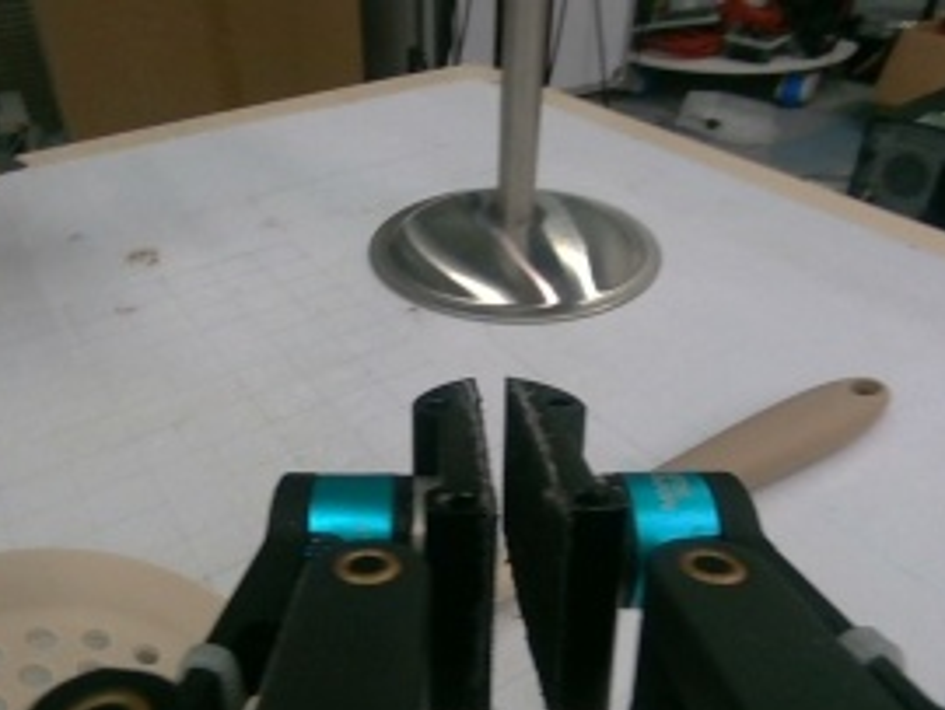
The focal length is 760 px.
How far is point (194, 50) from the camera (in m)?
1.76
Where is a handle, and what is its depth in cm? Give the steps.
Pixel: (806, 428)
Edges: (764, 411), (793, 470)
Apparent span = sqrt((793 - 764)^2 + (470 - 411)^2) = 66 px
Actual span: about 2.2 cm
Depth = focal length * actual span / apparent span = 760 * 2.2 / 66 = 25.3 cm
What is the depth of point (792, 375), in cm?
30.2
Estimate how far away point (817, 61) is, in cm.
265.2
